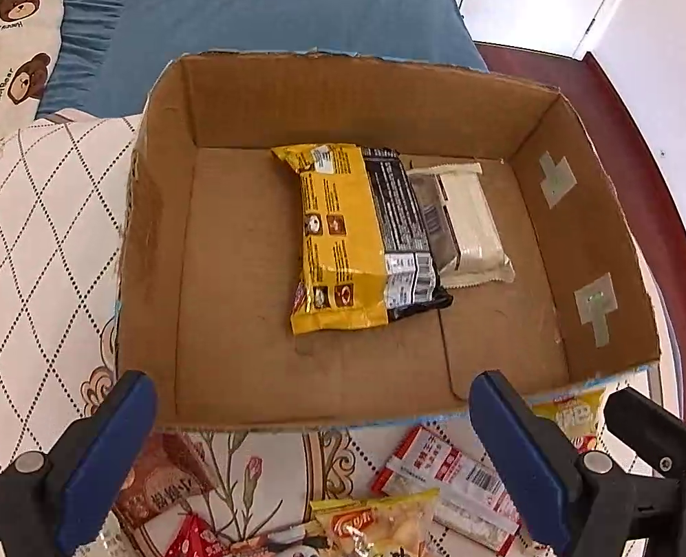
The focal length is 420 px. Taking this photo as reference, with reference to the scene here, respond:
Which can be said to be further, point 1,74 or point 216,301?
point 1,74

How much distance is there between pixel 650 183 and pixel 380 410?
1979mm

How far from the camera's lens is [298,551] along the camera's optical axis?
25.7cm

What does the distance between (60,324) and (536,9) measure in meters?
2.152

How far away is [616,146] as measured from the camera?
5.289ft

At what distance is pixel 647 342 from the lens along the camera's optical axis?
0.793 feet

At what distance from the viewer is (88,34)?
89.4 cm

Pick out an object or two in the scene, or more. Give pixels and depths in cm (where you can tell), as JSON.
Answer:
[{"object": "clear yellow bag", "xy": [394, 551]}, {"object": "yellow packet", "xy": [339, 235], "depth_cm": 30.1}, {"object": "red-and-white wrapper", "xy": [453, 483], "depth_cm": 28.5}, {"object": "open cardboard box", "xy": [356, 91], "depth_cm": 31.0}, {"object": "blue sheet", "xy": [267, 8], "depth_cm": 98.6}, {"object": "black packet", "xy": [401, 228], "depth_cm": 31.8}]

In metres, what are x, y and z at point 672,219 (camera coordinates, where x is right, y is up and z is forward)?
(1.503, 0.235, 1.470)

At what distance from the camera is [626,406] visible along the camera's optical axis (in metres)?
0.124

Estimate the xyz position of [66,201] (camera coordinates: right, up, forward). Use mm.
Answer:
(-248, 67, 316)

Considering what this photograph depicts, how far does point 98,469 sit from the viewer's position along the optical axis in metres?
0.072

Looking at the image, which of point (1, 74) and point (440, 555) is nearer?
point (440, 555)

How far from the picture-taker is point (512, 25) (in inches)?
65.00

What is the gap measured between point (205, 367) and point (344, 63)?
9.54 inches

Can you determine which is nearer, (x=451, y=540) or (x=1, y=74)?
(x=451, y=540)

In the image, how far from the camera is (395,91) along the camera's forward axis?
31.3cm

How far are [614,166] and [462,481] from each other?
180.8 cm
